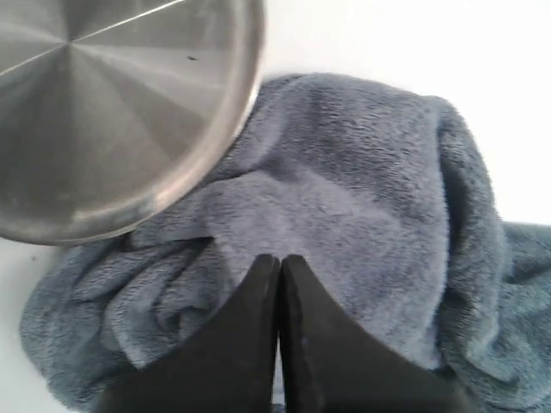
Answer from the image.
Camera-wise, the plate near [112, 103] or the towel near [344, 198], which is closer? The towel
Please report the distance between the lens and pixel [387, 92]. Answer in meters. 0.248 meters
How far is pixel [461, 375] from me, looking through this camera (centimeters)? 25.9 centimeters
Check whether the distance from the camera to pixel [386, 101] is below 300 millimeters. Yes
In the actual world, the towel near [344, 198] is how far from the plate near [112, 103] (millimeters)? 168 millimeters
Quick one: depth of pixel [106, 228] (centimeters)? 28.2 centimeters
